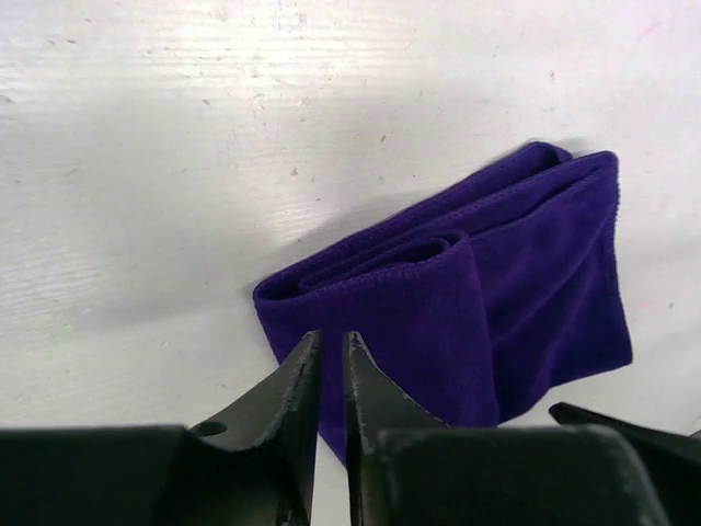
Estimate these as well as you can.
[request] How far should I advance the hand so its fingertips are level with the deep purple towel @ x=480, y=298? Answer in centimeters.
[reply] 4.5 centimeters.
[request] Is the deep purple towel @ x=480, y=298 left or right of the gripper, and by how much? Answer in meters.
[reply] Right: 0.068 meters.
